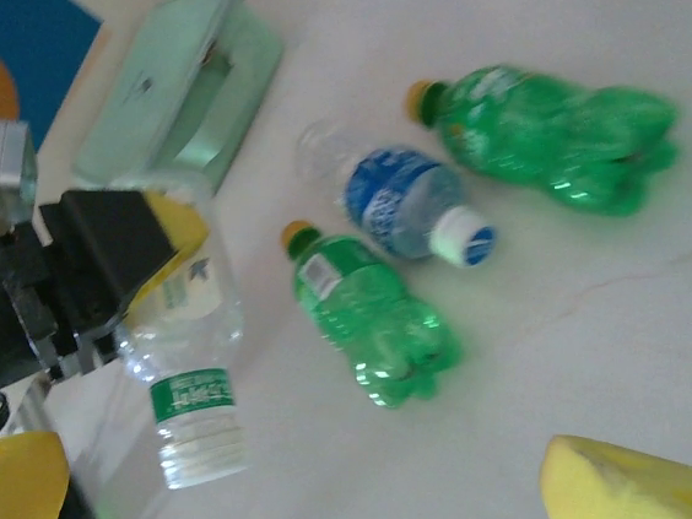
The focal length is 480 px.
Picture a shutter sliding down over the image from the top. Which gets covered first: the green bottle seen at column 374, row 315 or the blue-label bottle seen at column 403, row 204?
the blue-label bottle
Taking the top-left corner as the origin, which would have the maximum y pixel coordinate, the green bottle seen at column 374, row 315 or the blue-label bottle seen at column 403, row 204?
the green bottle
